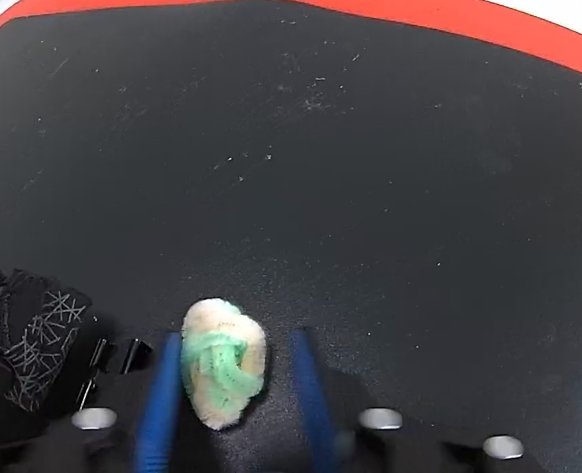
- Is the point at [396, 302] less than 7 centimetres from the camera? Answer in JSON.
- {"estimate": false}
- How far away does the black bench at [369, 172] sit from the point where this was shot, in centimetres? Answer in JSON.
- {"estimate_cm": 16.8}
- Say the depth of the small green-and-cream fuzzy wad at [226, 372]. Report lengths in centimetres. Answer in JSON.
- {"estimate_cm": 11.0}
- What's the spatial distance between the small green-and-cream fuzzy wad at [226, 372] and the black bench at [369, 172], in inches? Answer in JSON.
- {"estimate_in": 3.9}
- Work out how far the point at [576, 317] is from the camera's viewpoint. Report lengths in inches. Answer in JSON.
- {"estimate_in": 5.1}
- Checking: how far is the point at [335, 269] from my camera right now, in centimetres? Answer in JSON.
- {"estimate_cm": 14.4}
